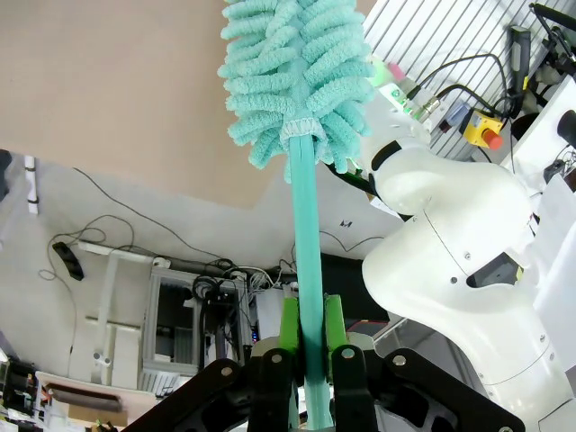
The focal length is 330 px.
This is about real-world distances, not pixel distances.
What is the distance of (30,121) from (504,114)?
0.970 m

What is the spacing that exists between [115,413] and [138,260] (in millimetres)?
930

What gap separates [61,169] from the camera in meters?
1.344

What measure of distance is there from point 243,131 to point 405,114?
0.476m

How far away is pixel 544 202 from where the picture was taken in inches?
23.58

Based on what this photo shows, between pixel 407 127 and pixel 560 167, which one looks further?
pixel 560 167

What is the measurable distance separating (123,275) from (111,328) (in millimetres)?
784

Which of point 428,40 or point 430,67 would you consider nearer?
point 428,40

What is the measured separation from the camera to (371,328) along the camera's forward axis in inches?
77.07

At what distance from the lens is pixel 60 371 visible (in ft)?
10.526

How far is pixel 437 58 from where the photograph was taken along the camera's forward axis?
0.559 meters

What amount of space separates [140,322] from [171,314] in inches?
32.80

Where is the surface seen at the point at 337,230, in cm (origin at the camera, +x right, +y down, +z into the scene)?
(28.0, 5.8, 198.1)

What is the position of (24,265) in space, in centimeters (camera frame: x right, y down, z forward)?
(-191.7, 32.0, 176.4)

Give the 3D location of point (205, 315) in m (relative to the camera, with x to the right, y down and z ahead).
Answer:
(-0.494, 0.538, 1.774)

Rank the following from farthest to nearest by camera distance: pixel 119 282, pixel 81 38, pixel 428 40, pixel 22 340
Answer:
1. pixel 22 340
2. pixel 119 282
3. pixel 428 40
4. pixel 81 38

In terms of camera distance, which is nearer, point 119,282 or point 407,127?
point 407,127

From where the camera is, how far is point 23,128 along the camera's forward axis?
37.1 cm

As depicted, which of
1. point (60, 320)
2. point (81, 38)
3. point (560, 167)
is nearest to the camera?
point (81, 38)

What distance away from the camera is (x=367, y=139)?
1.710 ft

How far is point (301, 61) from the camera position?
123 mm

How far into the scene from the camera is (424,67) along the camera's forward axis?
57.4 centimetres

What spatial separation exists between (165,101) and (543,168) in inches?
34.73
